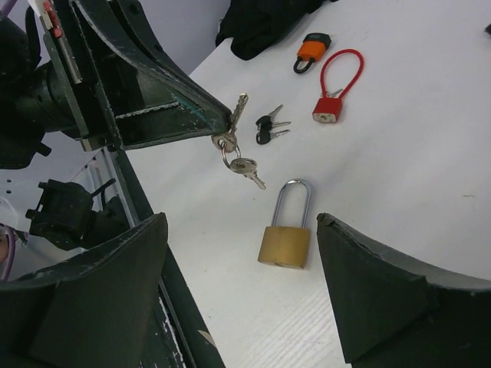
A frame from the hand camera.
<question>Reading the image line by line, starting at the top like a page of text, which of the orange padlock located at x=316, y=44 or the small silver key located at x=244, y=166 comes later?</question>
<answer>The small silver key.</answer>
<question>Turn the image a quarter turn counterclockwise. Which of the brass padlock located at x=285, y=243 or the orange padlock located at x=316, y=44 would then be further left?</question>
<answer>The orange padlock.</answer>
